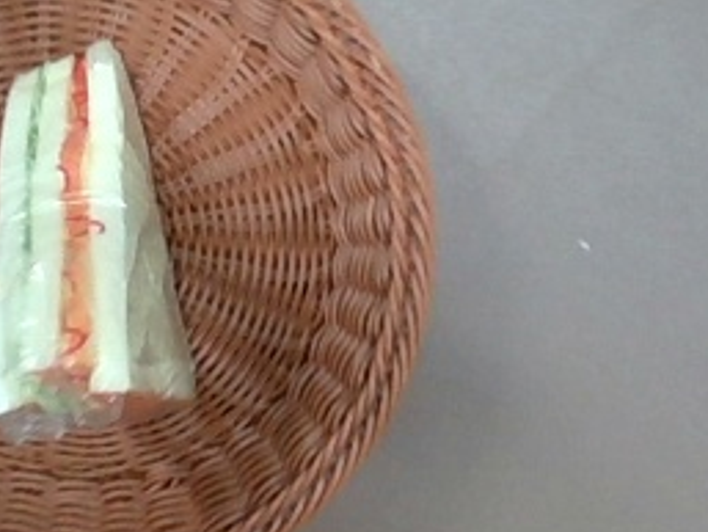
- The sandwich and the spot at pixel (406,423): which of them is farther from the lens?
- I think the spot at pixel (406,423).
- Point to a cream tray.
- I can't see the cream tray here.
